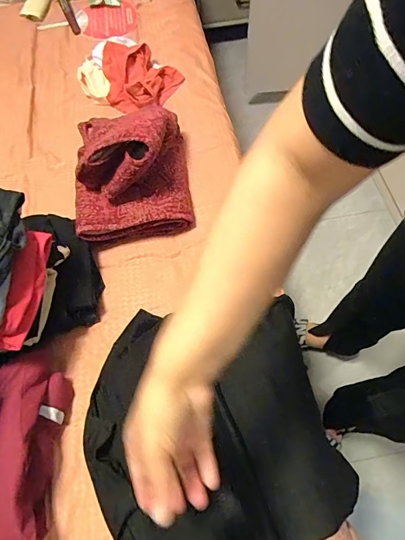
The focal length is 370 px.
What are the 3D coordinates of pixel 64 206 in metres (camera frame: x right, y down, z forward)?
(-0.328, -0.152, 0.888)

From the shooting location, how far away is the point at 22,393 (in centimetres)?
61.0

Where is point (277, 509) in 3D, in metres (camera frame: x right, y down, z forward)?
(0.117, 0.372, 0.580)

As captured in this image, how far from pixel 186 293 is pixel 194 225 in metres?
0.162

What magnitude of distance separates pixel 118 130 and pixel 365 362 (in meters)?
1.019

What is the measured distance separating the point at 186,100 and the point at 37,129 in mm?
411

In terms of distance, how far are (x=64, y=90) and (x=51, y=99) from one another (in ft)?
0.156

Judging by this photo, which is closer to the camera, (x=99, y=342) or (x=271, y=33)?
(x=99, y=342)

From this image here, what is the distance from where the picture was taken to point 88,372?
0.703m

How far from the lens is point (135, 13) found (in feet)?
4.056

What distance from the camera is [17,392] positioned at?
0.610 m

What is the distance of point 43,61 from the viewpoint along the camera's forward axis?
1.165 metres

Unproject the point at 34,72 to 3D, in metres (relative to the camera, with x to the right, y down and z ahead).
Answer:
(-0.523, -0.617, 1.162)

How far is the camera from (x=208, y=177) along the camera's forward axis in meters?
0.891

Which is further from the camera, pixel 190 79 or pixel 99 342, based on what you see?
pixel 190 79

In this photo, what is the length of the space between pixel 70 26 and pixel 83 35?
0.073m

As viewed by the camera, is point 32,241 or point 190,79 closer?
point 32,241

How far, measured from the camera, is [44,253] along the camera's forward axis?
62.9 cm

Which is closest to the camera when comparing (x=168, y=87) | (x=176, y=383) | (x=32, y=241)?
(x=176, y=383)

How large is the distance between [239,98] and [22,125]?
101.9 centimetres

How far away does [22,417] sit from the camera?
59.0 cm

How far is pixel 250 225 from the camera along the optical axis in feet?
0.949

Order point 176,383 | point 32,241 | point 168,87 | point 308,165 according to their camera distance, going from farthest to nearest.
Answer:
point 168,87
point 32,241
point 176,383
point 308,165
